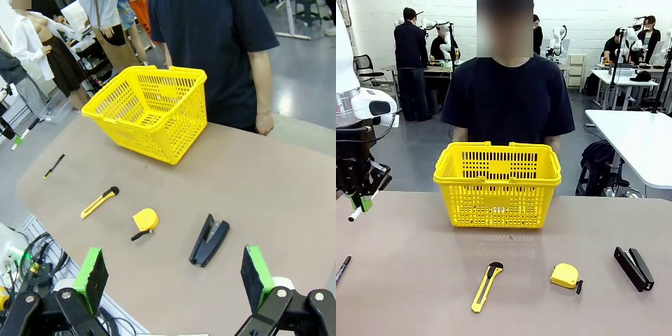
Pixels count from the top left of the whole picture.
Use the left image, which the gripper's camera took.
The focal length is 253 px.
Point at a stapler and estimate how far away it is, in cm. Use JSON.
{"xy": [209, 240], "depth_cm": 53.6}
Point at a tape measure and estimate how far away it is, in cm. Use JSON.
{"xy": [145, 220], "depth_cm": 63.8}
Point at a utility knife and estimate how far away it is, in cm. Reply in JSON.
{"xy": [99, 202], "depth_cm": 74.9}
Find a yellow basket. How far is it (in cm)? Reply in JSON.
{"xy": [150, 105], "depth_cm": 93.1}
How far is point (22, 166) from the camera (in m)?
2.89
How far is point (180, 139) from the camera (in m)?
0.70
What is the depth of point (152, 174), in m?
0.76
